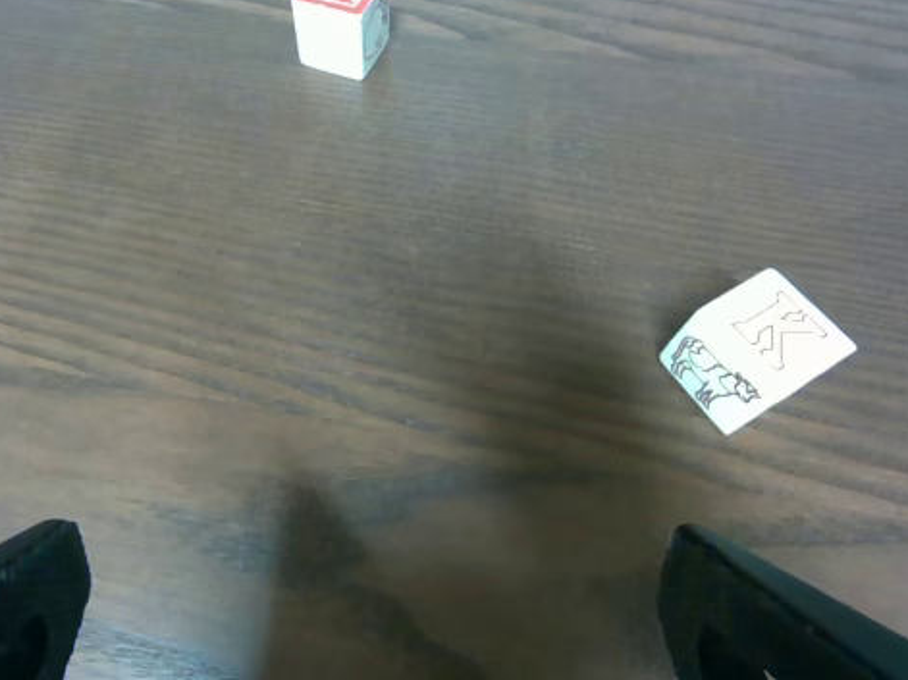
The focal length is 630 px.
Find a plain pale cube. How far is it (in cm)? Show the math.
Pixel: (330, 54)
Edge pixels: (295, 33), (388, 33)
Span in pixels = 388 - 295 = 93 px
Real span ≈ 3.8 cm
Distance = focal length × real span / span in pixels = 630 × 3.8 / 93 = 25.7 cm
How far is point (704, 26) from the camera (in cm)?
27.0
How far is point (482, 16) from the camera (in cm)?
27.7
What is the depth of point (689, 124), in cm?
24.4
